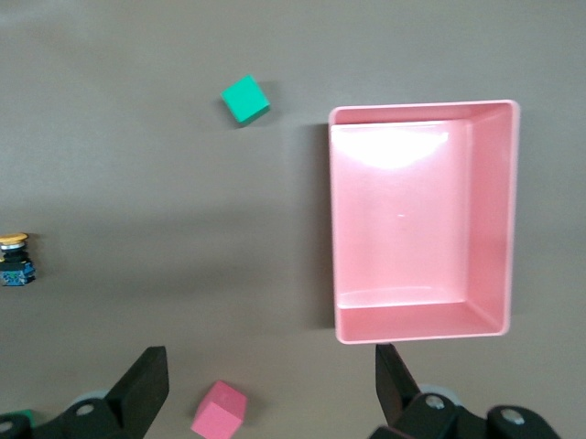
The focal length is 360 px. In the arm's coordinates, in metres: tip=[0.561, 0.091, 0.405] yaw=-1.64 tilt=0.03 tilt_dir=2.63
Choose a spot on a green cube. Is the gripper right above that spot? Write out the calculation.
Green cube: pixel (244, 98)
Spot straight below the gripper: (288, 223)
Error right in the picture ≈ -0.058 m
Error up in the picture ≈ 0.182 m
Picture right, in the arm's axes = (cos(yaw), sin(yaw)) = (cos(-1.64), sin(-1.64)) = (-0.069, -0.998)
Picture up, in the arm's axes = (-sin(yaw), cos(yaw)) = (0.998, -0.069)
Move = error right · picture right + error up · picture up = -0.058 · (-0.069, -0.998) + 0.182 · (0.998, -0.069) = (0.186, 0.045) m
Target = tip + move = (0.561, 0.091) + (0.186, 0.045) = (0.747, 0.136) m
Length of the move = √(0.186² + 0.045²) = 0.191 m
Lined up (within 0.02 m)? 0.191 ≥ 0.02, so no
